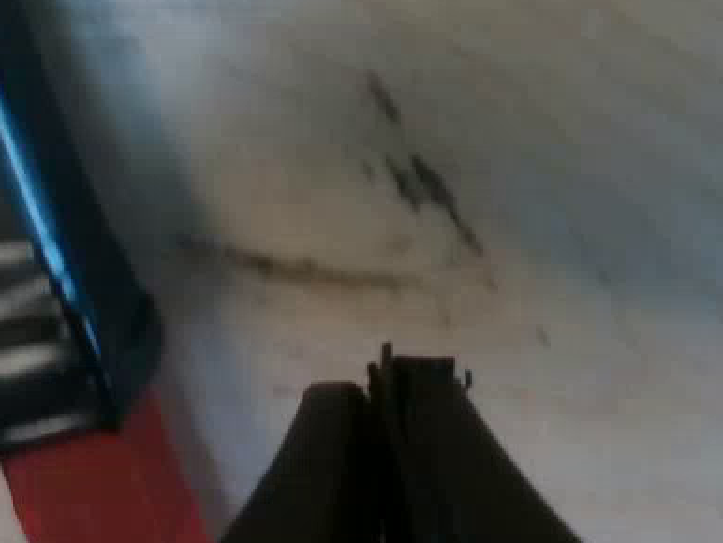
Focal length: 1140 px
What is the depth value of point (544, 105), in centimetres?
It's about 16.0 cm away.
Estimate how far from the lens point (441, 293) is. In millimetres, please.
173 mm.
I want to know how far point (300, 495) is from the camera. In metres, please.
0.090 m.
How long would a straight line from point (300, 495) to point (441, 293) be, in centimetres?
Best guess: 8.6 cm.
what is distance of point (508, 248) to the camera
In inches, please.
6.7 in.
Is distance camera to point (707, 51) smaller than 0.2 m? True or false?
True.
